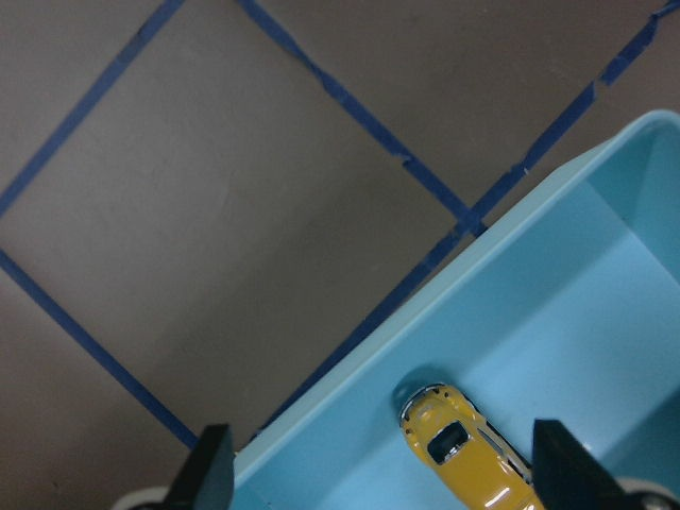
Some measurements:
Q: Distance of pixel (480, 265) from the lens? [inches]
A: Pixel (480, 265) appears at a camera distance of 8.7 in.
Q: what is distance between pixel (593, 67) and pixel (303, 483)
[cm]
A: The straight-line distance between pixel (593, 67) and pixel (303, 483) is 33.0 cm.
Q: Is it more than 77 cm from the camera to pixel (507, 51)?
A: Nope.
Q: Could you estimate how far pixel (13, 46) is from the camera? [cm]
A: The range from the camera to pixel (13, 46) is 33.3 cm.
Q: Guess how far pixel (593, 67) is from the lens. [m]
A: Looking through the camera, pixel (593, 67) is about 0.306 m away.
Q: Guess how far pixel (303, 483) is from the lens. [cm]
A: Pixel (303, 483) has a depth from the camera of 33.3 cm.
